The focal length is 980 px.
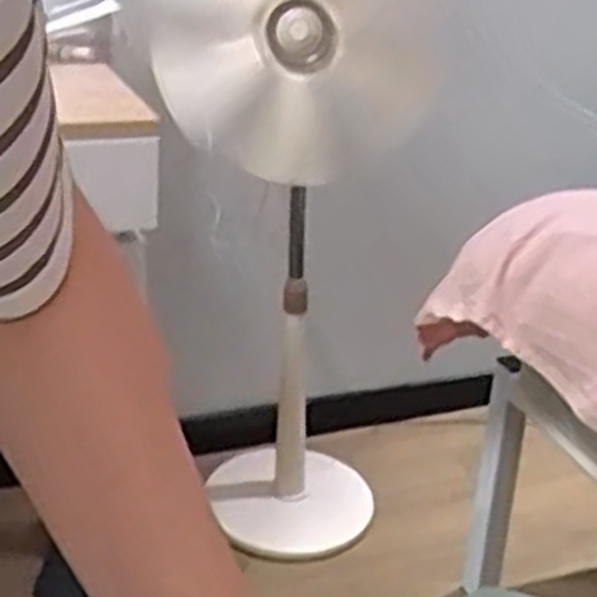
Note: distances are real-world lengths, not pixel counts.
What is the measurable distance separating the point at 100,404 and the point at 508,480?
3.511ft

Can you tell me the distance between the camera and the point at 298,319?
4.864ft

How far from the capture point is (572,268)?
3.341 ft

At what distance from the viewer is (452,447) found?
1.776m

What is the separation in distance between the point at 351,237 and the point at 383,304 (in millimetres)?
117

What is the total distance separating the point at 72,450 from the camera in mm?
365

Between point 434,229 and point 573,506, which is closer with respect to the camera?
point 434,229

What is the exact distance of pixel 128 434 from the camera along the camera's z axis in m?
0.359

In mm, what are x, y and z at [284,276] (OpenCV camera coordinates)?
(-22, -34, 1478)

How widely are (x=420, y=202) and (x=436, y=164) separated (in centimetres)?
6.3

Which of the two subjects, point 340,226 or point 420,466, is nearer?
point 340,226

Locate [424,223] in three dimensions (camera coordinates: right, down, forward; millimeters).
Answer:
(189, -113, 1461)

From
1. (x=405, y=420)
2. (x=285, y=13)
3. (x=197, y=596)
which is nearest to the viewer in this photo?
(x=197, y=596)

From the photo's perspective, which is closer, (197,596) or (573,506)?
(197,596)

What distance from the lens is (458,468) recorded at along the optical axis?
68.77 inches

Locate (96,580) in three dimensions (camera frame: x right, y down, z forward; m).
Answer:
(-0.075, 0.104, 0.369)

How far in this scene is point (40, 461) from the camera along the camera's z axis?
372mm

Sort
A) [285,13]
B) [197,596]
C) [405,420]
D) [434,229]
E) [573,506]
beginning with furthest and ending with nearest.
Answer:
1. [405,420]
2. [573,506]
3. [434,229]
4. [285,13]
5. [197,596]

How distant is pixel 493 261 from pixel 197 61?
1.654ft

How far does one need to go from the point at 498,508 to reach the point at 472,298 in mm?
381

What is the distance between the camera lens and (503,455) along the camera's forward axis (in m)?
1.361

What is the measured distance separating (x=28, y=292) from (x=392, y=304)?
1210mm

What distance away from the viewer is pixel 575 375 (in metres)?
0.986
